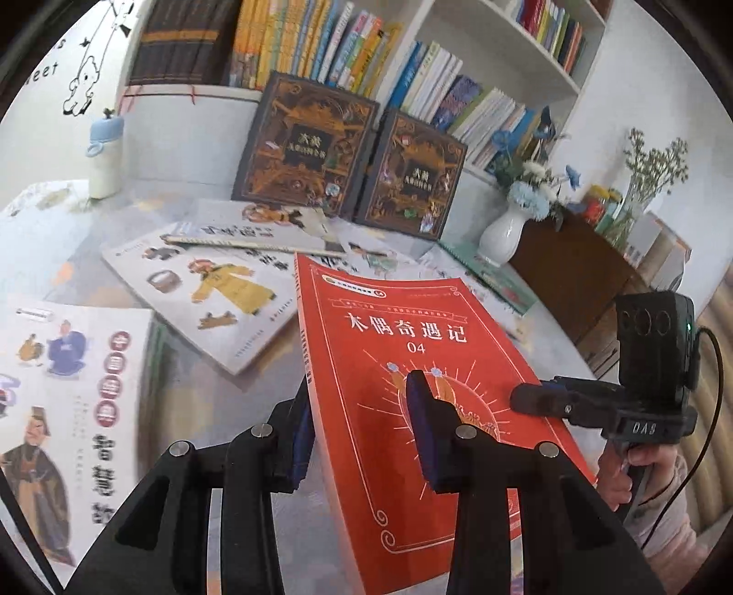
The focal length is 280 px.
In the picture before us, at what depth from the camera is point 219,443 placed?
15.9 centimetres

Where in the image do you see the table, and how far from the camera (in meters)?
(221, 408), 0.178 meters

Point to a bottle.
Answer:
[104,154]

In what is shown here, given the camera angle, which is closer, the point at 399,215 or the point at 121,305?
the point at 121,305

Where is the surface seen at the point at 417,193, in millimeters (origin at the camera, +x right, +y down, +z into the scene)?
(108, -222, 523)

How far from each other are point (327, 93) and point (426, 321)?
419 millimetres

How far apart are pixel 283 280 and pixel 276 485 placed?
0.248 m

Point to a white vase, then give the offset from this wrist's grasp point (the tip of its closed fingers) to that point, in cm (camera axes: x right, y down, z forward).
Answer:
(499, 233), offset (33.0, -20.9, 48.0)

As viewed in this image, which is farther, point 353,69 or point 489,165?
point 489,165

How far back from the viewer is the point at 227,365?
194mm

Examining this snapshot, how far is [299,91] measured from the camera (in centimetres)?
35.6

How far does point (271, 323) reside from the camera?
245mm

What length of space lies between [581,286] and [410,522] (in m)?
0.685

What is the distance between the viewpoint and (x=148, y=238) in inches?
10.48

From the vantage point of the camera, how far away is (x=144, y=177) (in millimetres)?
379

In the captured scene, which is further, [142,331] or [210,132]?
[210,132]

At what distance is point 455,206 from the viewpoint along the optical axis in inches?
25.34

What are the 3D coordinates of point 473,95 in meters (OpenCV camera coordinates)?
(0.263, -0.502, 0.496)

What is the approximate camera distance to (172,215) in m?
0.329
